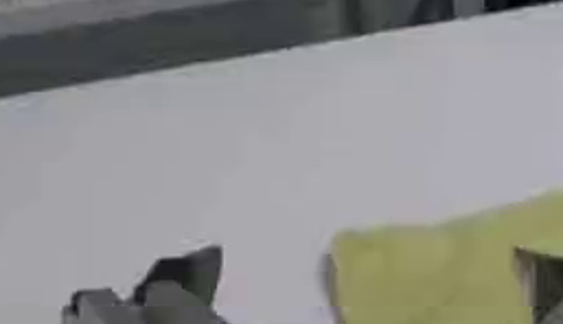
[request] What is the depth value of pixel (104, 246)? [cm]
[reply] I'd estimate 35.2 centimetres.
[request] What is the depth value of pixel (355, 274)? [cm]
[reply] I'd estimate 31.2 centimetres.
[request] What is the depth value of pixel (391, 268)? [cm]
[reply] I'd estimate 31.4 centimetres.
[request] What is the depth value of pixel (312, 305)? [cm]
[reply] I'd estimate 30.0 centimetres.
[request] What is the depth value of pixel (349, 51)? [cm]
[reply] I'd estimate 52.1 centimetres.
